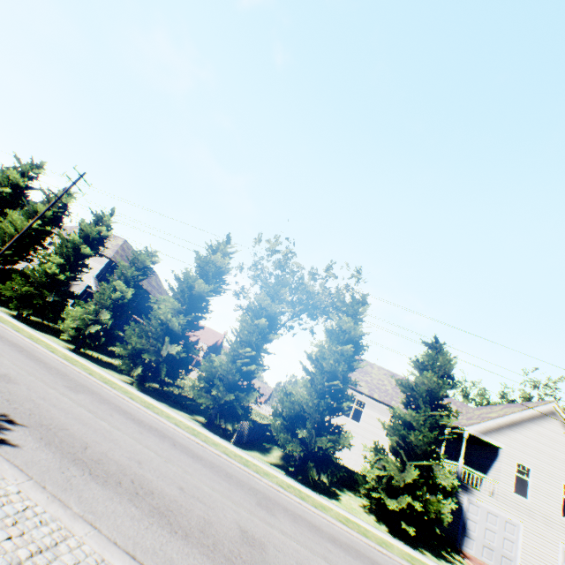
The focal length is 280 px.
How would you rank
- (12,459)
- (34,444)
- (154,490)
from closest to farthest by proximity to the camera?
(12,459) < (34,444) < (154,490)

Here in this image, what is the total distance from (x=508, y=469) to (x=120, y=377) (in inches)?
1051

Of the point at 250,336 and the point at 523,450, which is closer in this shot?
the point at 250,336

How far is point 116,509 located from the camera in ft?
15.6

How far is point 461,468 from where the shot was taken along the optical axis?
63.1 ft

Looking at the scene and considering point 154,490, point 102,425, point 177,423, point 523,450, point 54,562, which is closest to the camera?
point 54,562

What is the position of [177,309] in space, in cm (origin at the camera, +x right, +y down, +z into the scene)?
(-722, 186, 1948)

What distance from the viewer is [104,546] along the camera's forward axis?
3.84 metres

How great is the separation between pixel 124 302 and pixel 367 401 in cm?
2213

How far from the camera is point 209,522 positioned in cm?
599

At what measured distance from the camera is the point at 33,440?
5.57m

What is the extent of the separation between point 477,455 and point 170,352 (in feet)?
79.7

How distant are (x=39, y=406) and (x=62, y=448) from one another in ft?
7.49

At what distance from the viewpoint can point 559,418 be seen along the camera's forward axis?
66.4ft

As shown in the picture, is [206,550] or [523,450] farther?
[523,450]

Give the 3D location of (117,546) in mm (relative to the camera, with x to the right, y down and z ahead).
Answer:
(-2310, 3709, 3963)

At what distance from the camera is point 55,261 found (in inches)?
856

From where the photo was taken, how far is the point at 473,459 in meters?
22.2

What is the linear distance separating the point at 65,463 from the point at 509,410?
1082 inches

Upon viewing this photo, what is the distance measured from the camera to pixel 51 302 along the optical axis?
70.9 ft

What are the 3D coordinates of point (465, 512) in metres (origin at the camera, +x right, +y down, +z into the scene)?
(11.80, 14.82, 18.20)

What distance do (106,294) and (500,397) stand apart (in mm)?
45671

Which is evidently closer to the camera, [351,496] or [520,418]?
[351,496]
